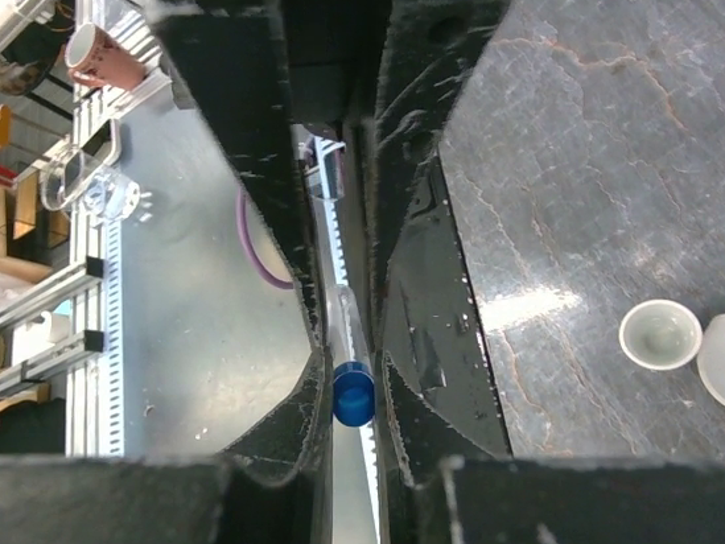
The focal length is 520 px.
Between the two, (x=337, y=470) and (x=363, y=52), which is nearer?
(x=337, y=470)

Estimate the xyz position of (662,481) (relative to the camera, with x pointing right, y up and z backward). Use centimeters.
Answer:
(2.0, -1.4, -3.3)

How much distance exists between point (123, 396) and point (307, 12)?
652 millimetres

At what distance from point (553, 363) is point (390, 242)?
28.9cm

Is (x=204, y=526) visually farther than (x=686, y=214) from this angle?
No

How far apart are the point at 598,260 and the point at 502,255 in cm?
7.5

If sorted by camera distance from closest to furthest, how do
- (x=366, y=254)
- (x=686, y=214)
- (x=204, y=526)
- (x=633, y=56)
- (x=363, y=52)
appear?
(x=204, y=526), (x=363, y=52), (x=366, y=254), (x=686, y=214), (x=633, y=56)

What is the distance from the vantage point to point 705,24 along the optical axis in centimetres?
38.6

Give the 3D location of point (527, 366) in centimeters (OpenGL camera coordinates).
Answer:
(12.8, -7.3, -39.6)

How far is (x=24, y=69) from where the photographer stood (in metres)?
1.341

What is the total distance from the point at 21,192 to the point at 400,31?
3078 mm

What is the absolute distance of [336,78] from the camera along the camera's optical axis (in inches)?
5.45

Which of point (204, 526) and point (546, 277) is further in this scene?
point (546, 277)

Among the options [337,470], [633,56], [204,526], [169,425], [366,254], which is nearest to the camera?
[204,526]

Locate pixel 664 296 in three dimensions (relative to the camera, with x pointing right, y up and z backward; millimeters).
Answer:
(212, -17, -357)

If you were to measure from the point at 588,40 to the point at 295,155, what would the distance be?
0.409m

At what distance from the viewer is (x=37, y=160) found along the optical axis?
2.582 metres

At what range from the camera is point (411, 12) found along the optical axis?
8.8 centimetres

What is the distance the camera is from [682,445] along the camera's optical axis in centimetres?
33.1

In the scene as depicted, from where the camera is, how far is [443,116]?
0.117m

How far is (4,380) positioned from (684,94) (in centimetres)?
89.8

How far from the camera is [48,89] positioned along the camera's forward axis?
1620 mm

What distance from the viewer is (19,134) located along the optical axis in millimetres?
2527
